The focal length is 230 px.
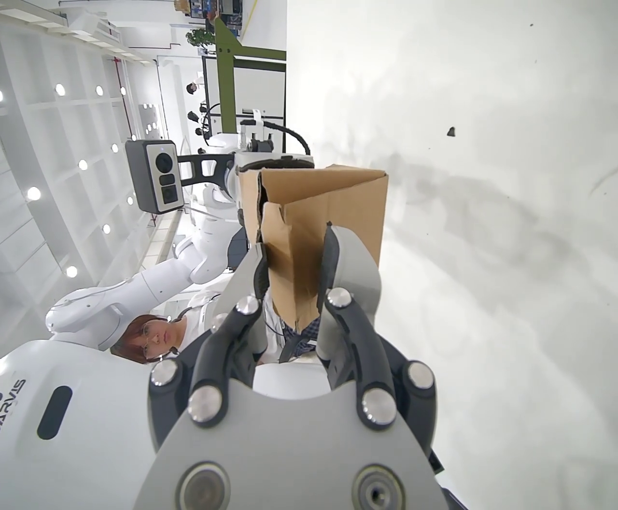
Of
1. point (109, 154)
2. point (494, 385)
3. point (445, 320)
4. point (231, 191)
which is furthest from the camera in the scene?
point (109, 154)

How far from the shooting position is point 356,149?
1.034 feet

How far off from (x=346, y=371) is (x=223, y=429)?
39 mm

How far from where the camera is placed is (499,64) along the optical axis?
135mm

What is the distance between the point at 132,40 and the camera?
4.433m

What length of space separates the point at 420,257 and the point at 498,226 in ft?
0.273

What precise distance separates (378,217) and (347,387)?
114mm

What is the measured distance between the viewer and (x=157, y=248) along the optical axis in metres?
5.695

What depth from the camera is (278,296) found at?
0.452 ft

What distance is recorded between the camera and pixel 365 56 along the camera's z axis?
0.264 metres

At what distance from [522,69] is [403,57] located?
121 mm

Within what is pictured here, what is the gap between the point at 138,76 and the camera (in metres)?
5.086

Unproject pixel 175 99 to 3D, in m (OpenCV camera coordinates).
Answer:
(-3.058, -3.391, 5.226)

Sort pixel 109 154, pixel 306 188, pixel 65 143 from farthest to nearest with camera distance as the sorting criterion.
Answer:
pixel 109 154 > pixel 65 143 > pixel 306 188

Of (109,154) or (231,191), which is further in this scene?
(109,154)

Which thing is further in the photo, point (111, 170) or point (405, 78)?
point (111, 170)

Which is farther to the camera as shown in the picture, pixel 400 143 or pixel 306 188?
pixel 400 143

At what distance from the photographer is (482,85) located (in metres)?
0.149

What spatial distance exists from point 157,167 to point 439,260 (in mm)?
271

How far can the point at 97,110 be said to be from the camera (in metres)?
4.382

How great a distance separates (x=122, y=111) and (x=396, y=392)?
7469mm

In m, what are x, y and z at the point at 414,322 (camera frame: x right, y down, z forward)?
(0.123, 0.089, 0.252)

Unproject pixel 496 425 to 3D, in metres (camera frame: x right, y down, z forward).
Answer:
(0.155, 0.148, 0.165)
